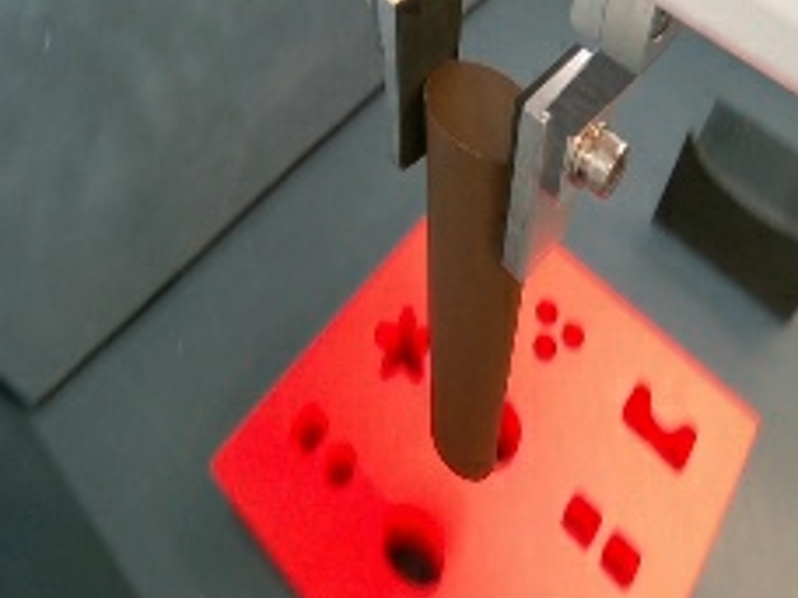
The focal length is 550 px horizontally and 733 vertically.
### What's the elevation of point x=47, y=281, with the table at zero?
4.0 centimetres.

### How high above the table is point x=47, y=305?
3.3 centimetres.

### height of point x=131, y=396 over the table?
0.0 centimetres.

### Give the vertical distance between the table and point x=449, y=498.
4.9 centimetres.

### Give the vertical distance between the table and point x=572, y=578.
4.9 centimetres.

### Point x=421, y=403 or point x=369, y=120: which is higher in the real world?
Point x=421, y=403.

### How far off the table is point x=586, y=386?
4.9 centimetres.

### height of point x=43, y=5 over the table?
12.3 centimetres.

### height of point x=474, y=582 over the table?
4.9 centimetres.

